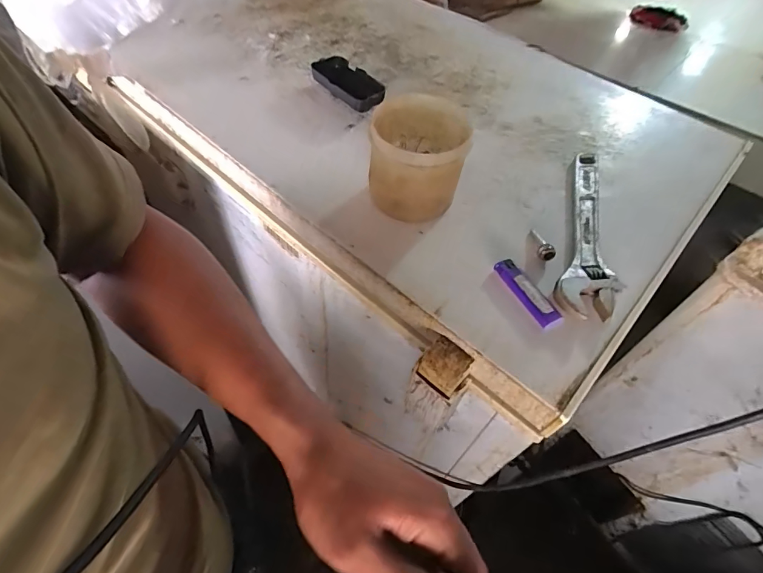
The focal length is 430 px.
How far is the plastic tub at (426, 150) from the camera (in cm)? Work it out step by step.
Edges: (418, 93), (418, 223)
Physical size across the line of sight: about 13.1 cm
Size in the image = 223 - 93 = 130 px
Depth = focal length * physical size / size in the image = 430 * 13.1 / 130 = 43.3 cm
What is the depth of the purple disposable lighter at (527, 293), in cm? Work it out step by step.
Edges: (498, 262), (554, 324)
Physical size across the line of sight: about 7.8 cm
Size in the image = sqrt((554 - 498)^2 + (324 - 262)^2) = 84 px
Depth = focal length * physical size / size in the image = 430 * 7.8 / 84 = 39.9 cm
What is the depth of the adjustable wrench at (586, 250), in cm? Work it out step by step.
Edges: (594, 154), (570, 312)
Physical size across the line of sight: about 16.5 cm
Size in the image = sqrt((594 - 570)^2 + (312 - 154)^2) = 160 px
Depth = focal length * physical size / size in the image = 430 * 16.5 / 160 = 44.3 cm
